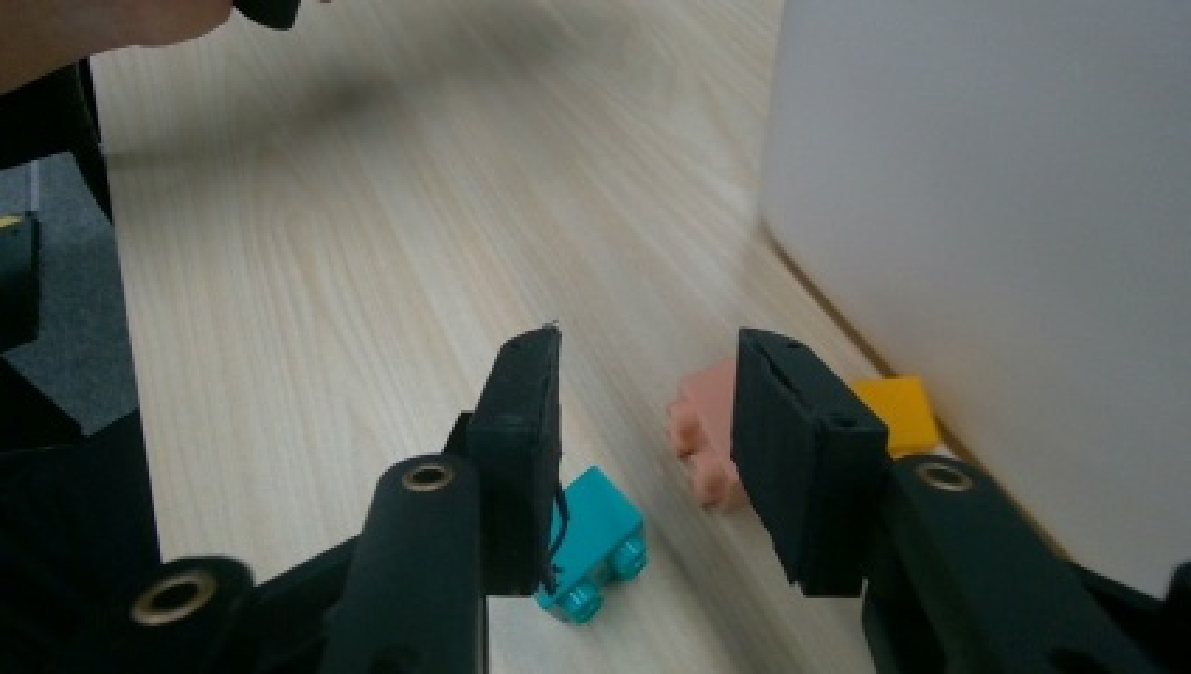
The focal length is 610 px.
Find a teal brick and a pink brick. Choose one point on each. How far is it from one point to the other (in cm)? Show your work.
Teal brick: pixel (602, 532), depth: about 14.8 cm
Pink brick: pixel (703, 428), depth: about 15.7 cm
Gap across the image: about 3.5 cm
Depth gap = 15.7 - 14.8 = 0.9 cm
Total distance = sqrt(gap across the image^2 + depth gap^2) = sqrt(3.5^2 + 0.9^2) = 3.6 cm
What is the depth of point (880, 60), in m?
0.128
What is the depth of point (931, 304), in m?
0.151
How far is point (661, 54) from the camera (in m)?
0.285
